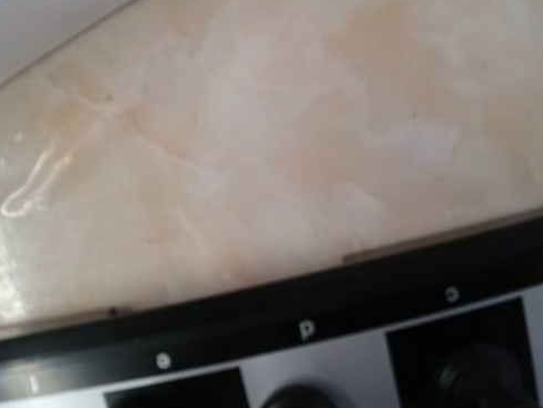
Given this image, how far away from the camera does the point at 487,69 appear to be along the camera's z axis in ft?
0.434

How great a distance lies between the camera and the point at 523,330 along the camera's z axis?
11.8cm

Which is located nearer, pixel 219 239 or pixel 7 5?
pixel 7 5

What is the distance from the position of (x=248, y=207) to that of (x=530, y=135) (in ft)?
0.236

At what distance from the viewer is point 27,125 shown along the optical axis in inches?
5.31

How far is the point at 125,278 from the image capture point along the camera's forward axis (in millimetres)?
136

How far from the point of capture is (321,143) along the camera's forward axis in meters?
0.134

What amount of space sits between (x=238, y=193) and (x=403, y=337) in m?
0.050

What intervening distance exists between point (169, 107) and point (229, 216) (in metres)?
0.030

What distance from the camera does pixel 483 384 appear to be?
0.106m

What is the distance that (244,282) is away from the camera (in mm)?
135

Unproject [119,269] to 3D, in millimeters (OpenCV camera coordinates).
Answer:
(-37, 16, 136)

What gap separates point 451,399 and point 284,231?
53 millimetres

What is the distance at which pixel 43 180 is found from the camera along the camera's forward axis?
0.135 meters

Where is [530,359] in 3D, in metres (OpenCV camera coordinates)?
(0.058, 0.035, 0.118)

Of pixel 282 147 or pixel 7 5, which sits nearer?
pixel 7 5

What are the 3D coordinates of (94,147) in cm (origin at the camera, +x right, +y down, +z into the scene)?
(-4.3, -1.4, 13.5)

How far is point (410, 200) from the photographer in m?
0.134

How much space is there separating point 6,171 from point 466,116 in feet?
0.378

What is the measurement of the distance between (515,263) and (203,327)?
69 millimetres

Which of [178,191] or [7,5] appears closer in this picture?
[7,5]
